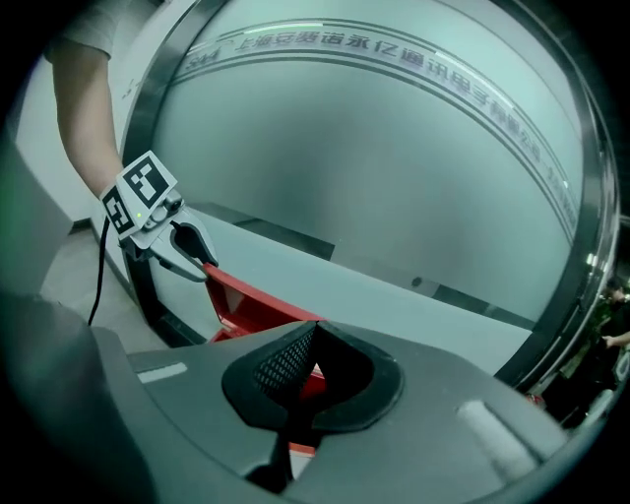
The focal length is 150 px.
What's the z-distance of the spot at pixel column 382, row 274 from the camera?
Its depth is about 0.311 m.
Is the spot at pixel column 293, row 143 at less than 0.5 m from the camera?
yes
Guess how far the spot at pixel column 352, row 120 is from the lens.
0.236 m.
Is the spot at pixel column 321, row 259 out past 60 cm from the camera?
no
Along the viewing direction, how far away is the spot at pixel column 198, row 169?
0.320 m.
